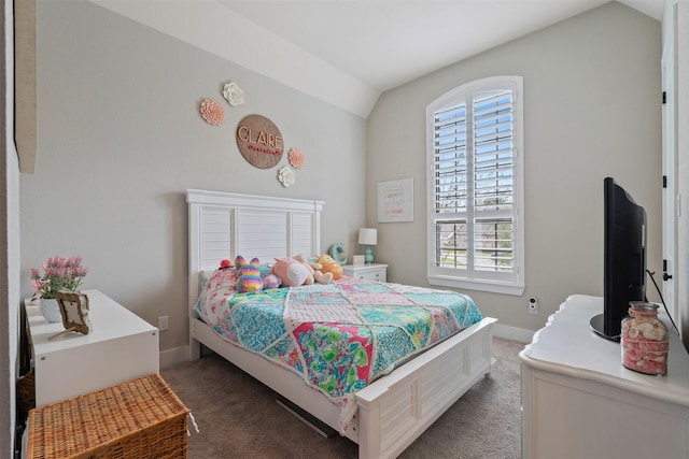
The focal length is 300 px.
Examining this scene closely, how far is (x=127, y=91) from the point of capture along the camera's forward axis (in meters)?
2.33

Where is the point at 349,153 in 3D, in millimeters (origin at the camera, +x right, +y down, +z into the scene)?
(66, -1043, 4141)

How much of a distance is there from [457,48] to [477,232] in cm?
195

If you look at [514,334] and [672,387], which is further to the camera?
[514,334]

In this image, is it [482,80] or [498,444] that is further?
[482,80]

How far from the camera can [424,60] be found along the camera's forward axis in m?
3.40

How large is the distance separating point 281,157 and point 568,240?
115 inches

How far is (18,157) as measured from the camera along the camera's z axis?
3.54ft

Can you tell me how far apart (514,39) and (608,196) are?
282cm

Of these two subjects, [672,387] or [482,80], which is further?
[482,80]

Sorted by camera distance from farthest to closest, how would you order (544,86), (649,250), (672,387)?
(544,86)
(649,250)
(672,387)

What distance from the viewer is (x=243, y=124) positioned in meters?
2.99

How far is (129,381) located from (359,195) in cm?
342

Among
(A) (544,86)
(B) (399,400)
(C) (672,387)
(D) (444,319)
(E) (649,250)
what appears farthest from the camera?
(A) (544,86)

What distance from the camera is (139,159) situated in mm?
2398

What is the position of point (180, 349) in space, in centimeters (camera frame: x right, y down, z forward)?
(-140, 103, 259)

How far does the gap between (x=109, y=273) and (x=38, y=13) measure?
1.77 meters

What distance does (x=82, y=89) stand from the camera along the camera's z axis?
84.3 inches

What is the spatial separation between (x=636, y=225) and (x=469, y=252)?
2190mm

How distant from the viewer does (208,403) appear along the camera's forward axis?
1.95m

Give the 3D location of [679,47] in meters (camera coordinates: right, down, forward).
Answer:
(1.48, -0.80, 1.34)

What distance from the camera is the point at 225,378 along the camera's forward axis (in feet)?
7.44

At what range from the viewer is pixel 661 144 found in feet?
7.56
